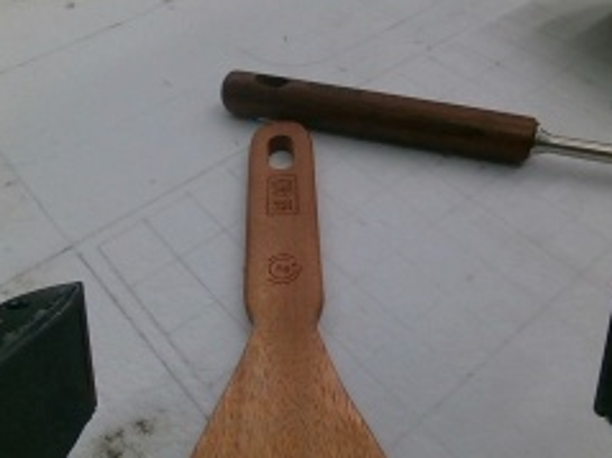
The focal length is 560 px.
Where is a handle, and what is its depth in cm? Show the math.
Position in the image: (410, 121)
Endpoints: (221, 90), (534, 142)
Span in pixels = sqrt((534 - 221)^2 + (142 - 90)^2) = 317 px
Actual span: about 12.6 cm
Distance = focal length * actual span / span in pixels = 560 * 12.6 / 317 = 22.3 cm
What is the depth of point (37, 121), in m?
0.242
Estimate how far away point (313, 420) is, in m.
0.149
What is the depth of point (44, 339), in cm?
7.8
